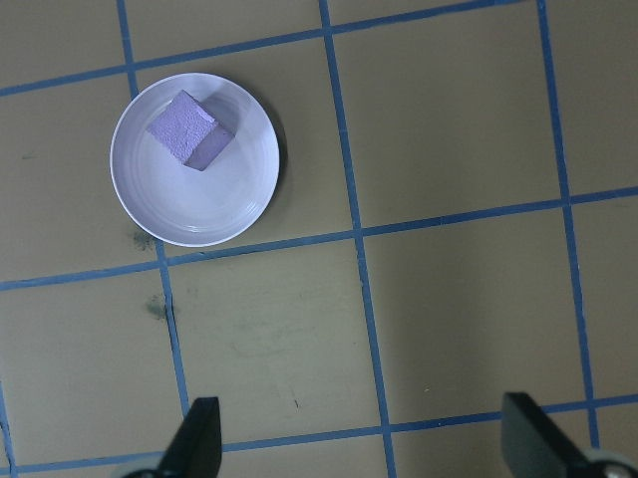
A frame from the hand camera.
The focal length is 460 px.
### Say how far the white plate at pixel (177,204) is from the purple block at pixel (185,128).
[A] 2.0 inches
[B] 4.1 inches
B

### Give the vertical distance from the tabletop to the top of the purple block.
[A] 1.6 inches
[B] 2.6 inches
B

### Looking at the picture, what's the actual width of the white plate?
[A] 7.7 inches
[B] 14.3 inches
A

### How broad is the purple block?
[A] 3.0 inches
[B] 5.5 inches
A

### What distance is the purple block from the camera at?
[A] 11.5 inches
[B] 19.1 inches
B

